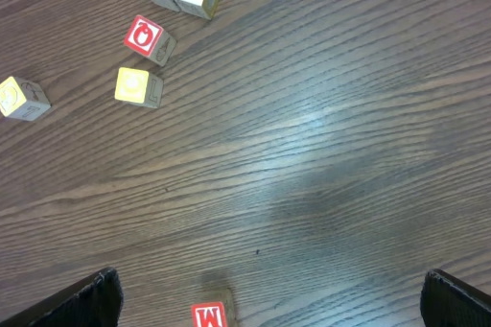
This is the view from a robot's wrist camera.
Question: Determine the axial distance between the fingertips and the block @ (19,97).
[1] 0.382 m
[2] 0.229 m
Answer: [2] 0.229 m

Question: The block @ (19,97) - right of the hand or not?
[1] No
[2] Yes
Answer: [1] No

